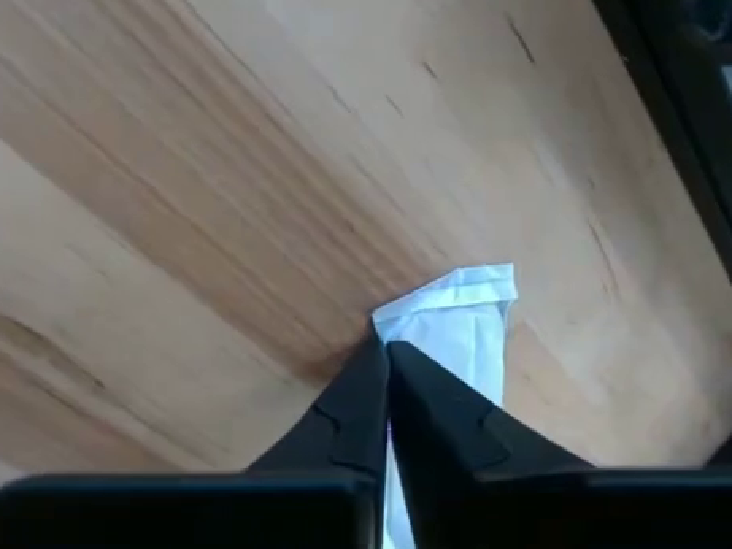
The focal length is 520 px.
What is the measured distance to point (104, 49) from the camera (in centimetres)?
7.7

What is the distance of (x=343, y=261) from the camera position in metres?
0.104

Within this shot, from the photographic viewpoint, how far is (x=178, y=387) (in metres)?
0.097

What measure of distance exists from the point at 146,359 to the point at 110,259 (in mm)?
20

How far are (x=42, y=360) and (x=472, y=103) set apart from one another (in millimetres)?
94

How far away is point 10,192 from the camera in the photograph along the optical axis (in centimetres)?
7.7

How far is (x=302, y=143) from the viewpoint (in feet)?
0.308

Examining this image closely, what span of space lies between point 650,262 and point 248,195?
0.109 m

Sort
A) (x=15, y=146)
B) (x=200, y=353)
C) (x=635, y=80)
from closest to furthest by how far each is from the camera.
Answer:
(x=15, y=146) → (x=200, y=353) → (x=635, y=80)

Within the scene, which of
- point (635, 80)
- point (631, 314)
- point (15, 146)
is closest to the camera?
point (15, 146)

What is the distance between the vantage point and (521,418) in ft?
0.449

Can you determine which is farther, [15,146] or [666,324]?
[666,324]

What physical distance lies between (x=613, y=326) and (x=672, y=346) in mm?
27

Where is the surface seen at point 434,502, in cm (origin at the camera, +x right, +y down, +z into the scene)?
(0.9, 3.1, 7.1)

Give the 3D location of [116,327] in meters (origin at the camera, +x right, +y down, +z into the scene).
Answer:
(-0.045, 0.010, 0.089)

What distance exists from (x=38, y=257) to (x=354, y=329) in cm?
6.0

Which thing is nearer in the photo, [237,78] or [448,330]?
[237,78]

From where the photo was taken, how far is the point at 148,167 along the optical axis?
3.32 inches

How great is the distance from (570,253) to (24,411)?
0.121 metres

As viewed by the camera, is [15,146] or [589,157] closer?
[15,146]

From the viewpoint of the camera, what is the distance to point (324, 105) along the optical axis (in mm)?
93

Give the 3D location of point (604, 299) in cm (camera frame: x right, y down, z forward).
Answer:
(6.2, 0.6, 13.7)

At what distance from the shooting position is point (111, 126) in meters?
0.081
